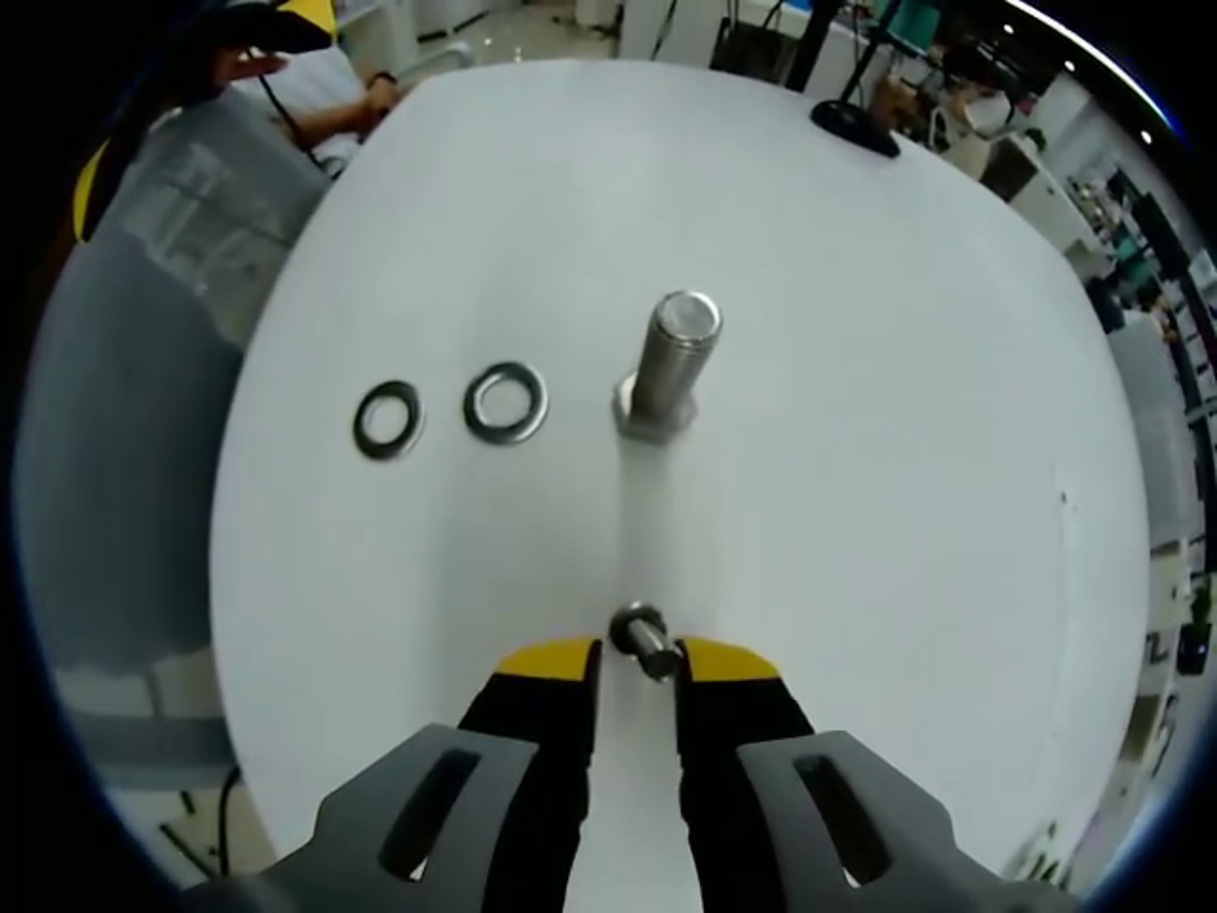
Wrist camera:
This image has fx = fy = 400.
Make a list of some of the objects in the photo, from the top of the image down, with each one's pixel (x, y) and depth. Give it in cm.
1. metal washer: [531, 379], 16.0 cm
2. metal washer: [402, 390], 15.6 cm
3. large metal bolt: [655, 404], 13.5 cm

